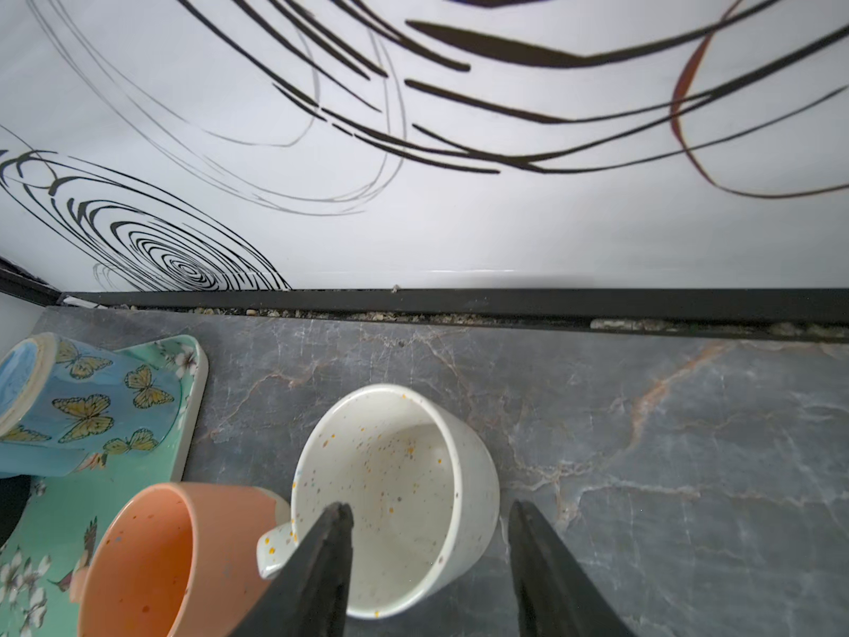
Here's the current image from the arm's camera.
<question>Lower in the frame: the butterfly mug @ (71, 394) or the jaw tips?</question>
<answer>In the frame, the jaw tips appear lower than the butterfly mug @ (71, 394).</answer>
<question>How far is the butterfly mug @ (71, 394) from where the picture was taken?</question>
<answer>It's about 0.289 metres away.</answer>
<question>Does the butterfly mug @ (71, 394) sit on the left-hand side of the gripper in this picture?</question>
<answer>Yes</answer>
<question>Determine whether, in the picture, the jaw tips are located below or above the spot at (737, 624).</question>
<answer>The jaw tips appear above the spot at (737, 624) in the picture.</answer>
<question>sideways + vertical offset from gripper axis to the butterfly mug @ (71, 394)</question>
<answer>The gripper should go 0.287 metres left and 0.095 metres down.</answer>
